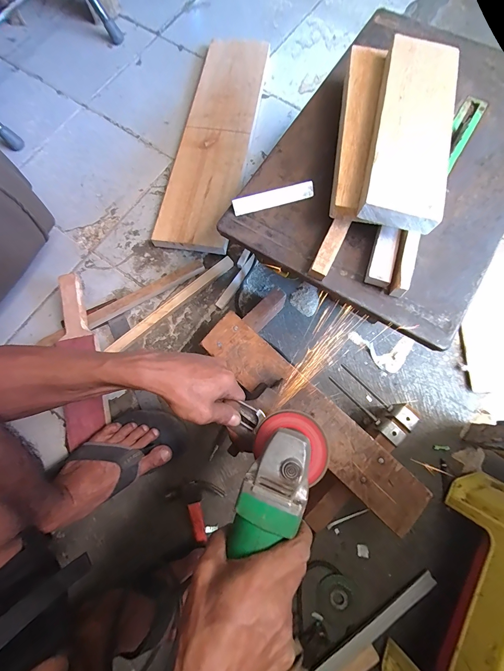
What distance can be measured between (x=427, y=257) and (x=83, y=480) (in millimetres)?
590

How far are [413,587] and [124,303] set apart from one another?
2.349ft

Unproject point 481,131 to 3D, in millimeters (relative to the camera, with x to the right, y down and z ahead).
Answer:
(327, -292, 418)

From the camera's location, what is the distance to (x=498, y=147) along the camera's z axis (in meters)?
0.41

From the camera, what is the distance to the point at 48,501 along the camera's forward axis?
36.5 centimetres

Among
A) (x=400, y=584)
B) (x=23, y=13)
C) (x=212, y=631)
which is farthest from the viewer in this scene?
(x=23, y=13)

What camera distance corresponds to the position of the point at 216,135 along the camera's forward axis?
69.2 centimetres

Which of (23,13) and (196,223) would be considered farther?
(23,13)

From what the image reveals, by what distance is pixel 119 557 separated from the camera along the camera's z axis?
0.51 metres

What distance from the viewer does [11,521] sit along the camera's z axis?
275 millimetres

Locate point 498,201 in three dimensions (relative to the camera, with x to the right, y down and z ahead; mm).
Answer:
(330, -180, 393)

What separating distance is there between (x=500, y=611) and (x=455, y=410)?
0.29m

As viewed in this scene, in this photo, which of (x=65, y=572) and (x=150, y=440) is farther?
(x=150, y=440)

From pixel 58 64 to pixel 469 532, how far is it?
1.41 metres

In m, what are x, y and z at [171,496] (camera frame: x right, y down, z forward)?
(-0.141, 0.283, 0.514)

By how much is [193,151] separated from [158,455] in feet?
2.16

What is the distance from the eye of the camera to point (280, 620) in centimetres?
24.4

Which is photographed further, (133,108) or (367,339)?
(133,108)

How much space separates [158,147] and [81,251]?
32.9 cm

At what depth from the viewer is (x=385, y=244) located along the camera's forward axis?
14.34 inches

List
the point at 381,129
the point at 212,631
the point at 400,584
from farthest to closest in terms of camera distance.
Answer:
1. the point at 400,584
2. the point at 381,129
3. the point at 212,631

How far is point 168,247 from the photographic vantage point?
2.090ft

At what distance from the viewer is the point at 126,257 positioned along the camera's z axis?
0.65m
